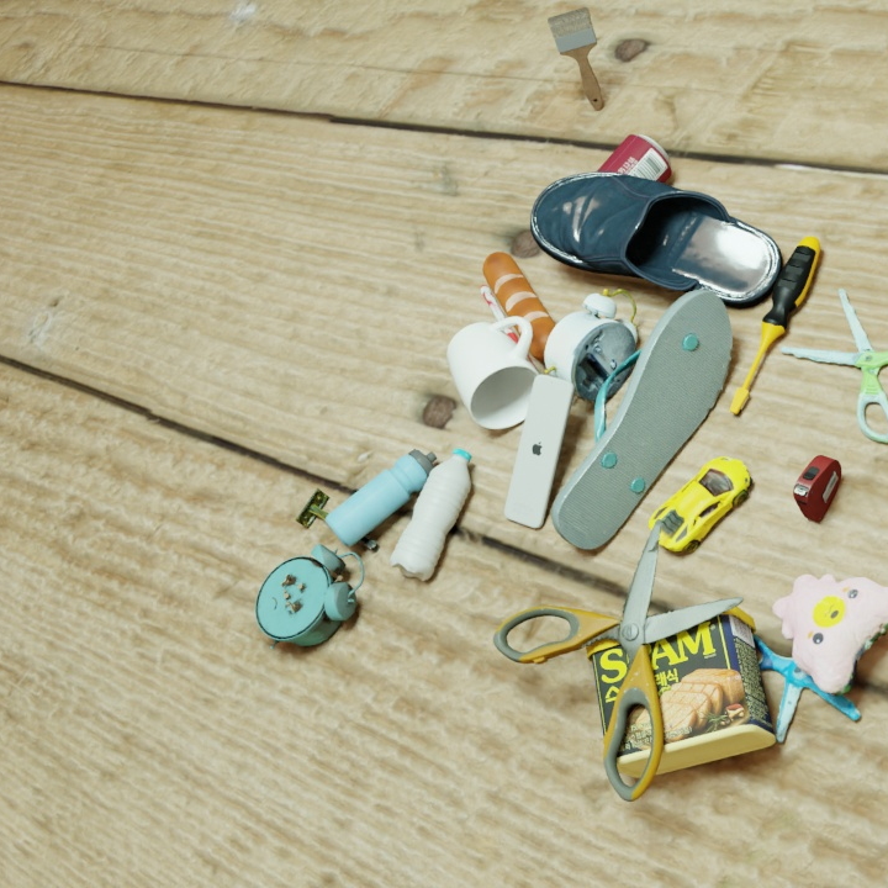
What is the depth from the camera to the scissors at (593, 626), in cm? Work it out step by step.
Edge pixels: (505, 655), (677, 514)
Physical size across the line of sight ≈ 18.0 cm
Size in pixels = sqrt((677 - 505)^2 + (655 - 514)^2) = 222 px
Focal length ≈ 1130 px
Depth = focal length * physical size / size in pixels = 1130 * 18.0 / 222 = 91.6 cm
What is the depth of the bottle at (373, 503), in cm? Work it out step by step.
Edge pixels: (335, 535), (434, 455)
Physical size across the line of sight ≈ 13.1 cm
Size in pixels = sqrt((434 - 335)^2 + (535 - 455)^2) = 127 px
Depth = focal length * physical size / size in pixels = 1130 * 13.1 / 127 = 116.6 cm
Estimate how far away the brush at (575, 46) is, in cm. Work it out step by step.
Edge pixels: (567, 11), (597, 110)
Physical size across the line of sight ≈ 11.6 cm
Size in pixels = sqrt((597 - 567)^2 + (110 - 11)^2) = 103 px
Depth = focal length * physical size / size in pixels = 1130 * 11.6 / 103 = 127.3 cm
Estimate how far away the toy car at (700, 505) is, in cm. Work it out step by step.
Edge pixels: (659, 544), (744, 464)
Physical size across the line of sight ≈ 10.6 cm
Size in pixels = sqrt((744 - 659)^2 + (544 - 464)^2) = 117 px
Depth = focal length * physical size / size in pixels = 1130 * 10.6 / 117 = 102.4 cm
